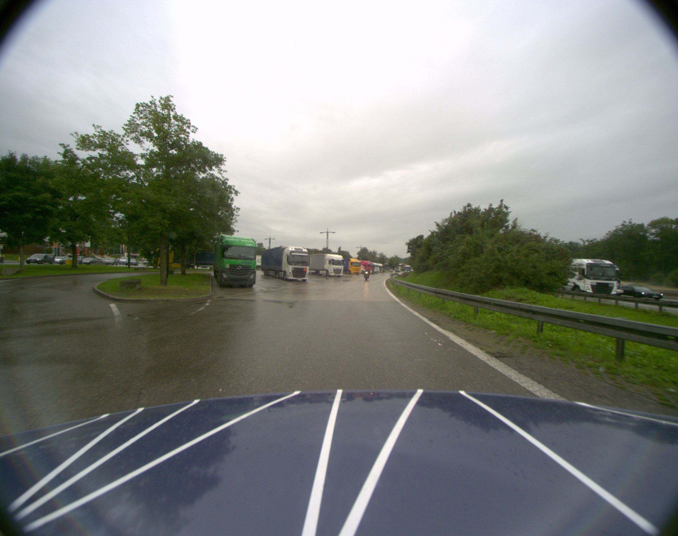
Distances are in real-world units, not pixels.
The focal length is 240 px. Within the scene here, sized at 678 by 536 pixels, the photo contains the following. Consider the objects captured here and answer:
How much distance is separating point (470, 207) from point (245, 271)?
15564mm

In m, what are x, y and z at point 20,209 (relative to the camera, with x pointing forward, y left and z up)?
(20.29, 27.23, 5.22)

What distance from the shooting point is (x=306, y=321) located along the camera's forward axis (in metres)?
7.50

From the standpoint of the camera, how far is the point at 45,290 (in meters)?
13.4

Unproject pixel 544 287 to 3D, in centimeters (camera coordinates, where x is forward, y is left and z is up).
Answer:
(954, -818, -68)

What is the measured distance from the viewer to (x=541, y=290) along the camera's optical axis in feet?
34.2

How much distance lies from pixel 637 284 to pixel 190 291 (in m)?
104

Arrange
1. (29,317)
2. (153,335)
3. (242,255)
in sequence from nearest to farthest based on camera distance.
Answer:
(153,335)
(29,317)
(242,255)

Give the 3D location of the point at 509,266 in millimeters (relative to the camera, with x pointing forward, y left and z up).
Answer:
(9971, -7098, 169)

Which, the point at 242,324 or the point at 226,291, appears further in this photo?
the point at 226,291

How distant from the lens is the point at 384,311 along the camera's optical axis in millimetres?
9110

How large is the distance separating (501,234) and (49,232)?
37185 mm

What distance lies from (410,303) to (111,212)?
14494 mm

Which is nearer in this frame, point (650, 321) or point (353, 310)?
point (353, 310)

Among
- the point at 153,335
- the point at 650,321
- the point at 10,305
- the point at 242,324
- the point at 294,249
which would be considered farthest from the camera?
the point at 294,249

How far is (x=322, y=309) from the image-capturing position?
952cm

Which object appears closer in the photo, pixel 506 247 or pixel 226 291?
pixel 506 247

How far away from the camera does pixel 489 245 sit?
1205 cm

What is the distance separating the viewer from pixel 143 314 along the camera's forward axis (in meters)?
8.53

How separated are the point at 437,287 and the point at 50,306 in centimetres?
2047

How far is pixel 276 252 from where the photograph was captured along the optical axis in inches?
1236

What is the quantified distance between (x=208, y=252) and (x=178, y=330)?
1920 inches

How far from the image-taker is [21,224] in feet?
68.1
